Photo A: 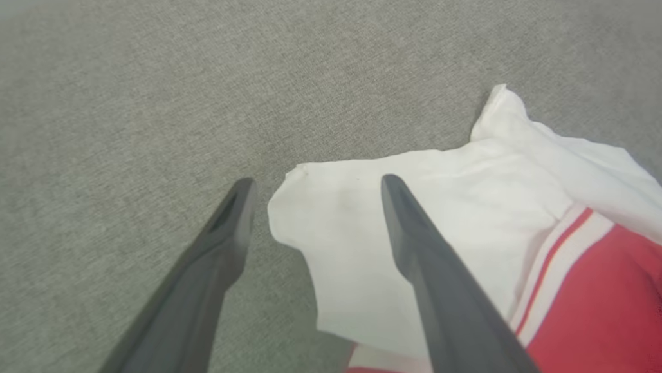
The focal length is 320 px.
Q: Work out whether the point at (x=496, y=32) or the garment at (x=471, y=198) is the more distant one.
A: The point at (x=496, y=32)
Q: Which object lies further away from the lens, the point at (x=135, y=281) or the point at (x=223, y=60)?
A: The point at (x=223, y=60)
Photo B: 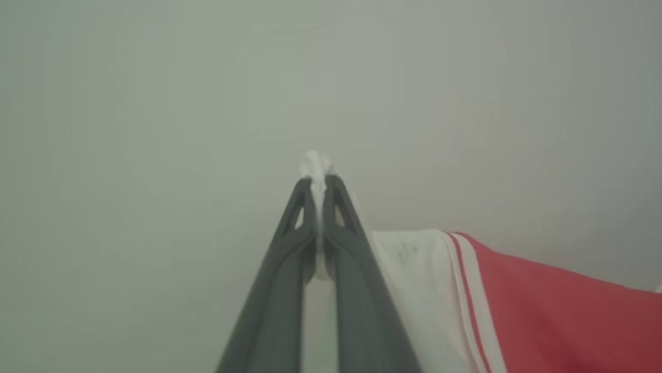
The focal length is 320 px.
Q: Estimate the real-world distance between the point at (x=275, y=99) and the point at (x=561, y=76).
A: 326 millimeters
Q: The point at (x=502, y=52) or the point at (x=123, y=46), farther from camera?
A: The point at (x=502, y=52)
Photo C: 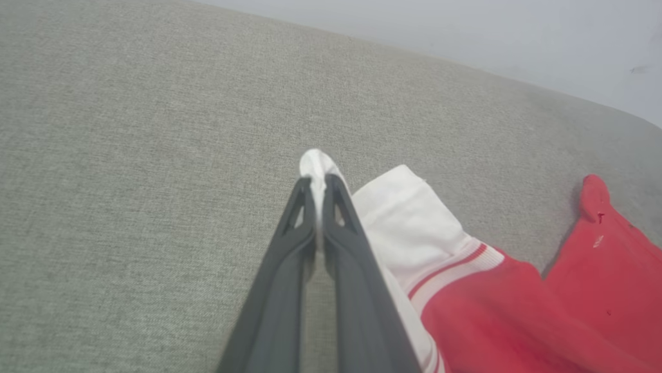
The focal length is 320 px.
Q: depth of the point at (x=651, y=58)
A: 629 millimeters
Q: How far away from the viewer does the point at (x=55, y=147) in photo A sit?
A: 158 millimeters
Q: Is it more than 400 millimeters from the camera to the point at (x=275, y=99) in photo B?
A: No
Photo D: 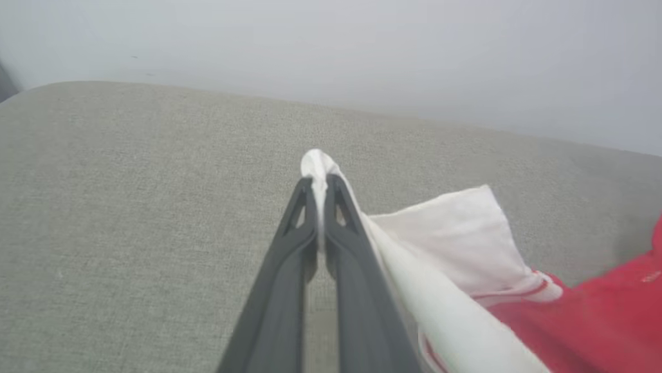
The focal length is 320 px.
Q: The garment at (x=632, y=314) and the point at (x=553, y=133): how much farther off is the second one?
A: 424 millimeters
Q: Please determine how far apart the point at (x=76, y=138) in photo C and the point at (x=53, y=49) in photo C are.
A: 111 millimeters
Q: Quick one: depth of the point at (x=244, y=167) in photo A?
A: 163 millimeters
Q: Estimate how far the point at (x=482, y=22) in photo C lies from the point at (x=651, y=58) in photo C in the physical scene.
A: 416 millimeters
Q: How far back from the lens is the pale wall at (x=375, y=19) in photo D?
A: 508 millimeters
